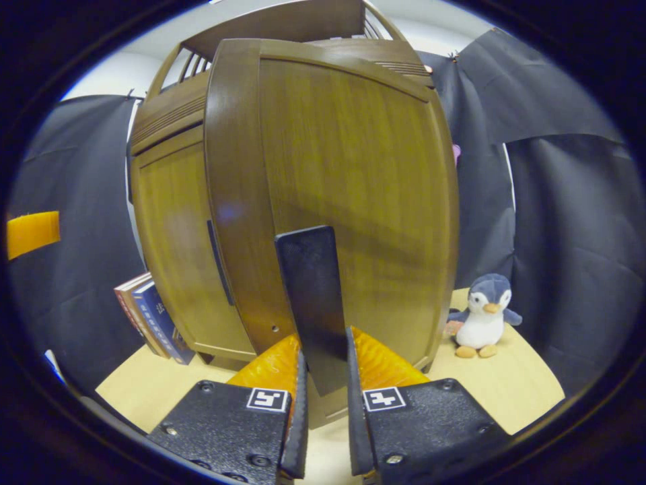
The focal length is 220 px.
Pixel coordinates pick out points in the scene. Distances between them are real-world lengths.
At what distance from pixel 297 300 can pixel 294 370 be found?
1.57 inches

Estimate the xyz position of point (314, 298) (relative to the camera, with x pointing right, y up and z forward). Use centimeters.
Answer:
(-0.4, -3.0, 9.8)

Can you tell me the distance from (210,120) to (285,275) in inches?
3.80

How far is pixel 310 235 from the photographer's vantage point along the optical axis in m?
0.096

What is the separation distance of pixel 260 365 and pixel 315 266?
6.4 centimetres

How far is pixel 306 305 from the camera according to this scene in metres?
0.097

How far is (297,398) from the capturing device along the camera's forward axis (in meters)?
0.064

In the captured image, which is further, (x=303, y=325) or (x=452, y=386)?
(x=303, y=325)

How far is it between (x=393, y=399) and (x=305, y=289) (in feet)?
0.218

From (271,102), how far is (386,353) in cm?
16.7

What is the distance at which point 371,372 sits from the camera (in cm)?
8.1

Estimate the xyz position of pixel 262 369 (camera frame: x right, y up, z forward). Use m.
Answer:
(-0.030, -0.069, 0.085)

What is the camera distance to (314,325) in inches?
3.93

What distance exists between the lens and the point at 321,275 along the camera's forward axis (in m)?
0.099

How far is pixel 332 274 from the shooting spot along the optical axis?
10.2 cm

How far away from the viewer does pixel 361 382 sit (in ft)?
0.244

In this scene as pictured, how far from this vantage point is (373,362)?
0.296 feet

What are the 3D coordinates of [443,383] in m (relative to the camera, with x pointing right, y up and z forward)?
(0.048, -0.064, 0.059)

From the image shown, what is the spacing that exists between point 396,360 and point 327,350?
0.038m
